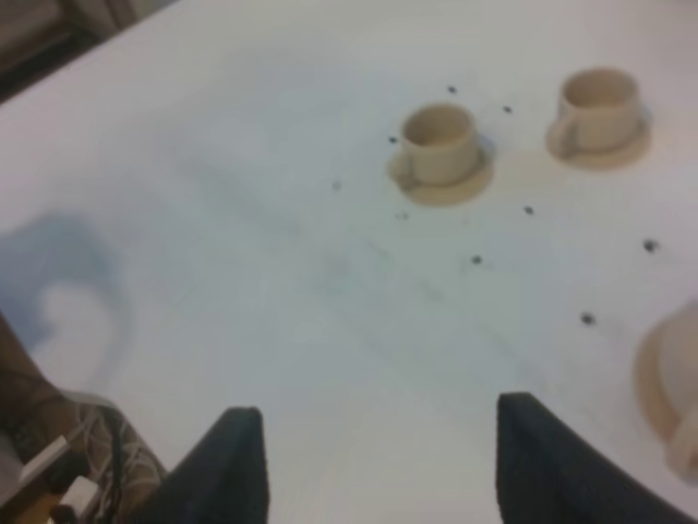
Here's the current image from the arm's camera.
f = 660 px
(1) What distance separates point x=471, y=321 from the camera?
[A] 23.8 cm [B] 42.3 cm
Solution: [B] 42.3 cm
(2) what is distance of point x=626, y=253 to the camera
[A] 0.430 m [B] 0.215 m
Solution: [A] 0.430 m
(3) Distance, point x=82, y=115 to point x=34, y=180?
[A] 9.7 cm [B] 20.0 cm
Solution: [A] 9.7 cm
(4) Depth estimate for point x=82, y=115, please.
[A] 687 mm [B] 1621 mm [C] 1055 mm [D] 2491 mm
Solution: [A] 687 mm
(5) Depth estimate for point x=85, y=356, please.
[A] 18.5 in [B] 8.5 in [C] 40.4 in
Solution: [A] 18.5 in
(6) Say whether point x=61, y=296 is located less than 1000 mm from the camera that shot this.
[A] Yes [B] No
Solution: [A] Yes
